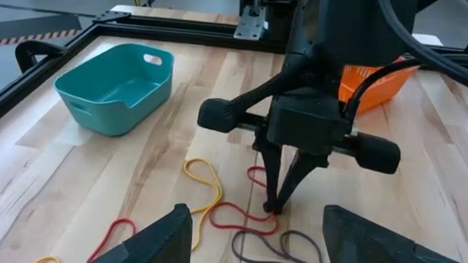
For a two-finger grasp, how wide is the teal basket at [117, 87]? 0.164 meters, roughly.
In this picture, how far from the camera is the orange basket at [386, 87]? It's about 0.440 meters away.
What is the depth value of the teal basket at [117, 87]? Looks like 0.477 meters.
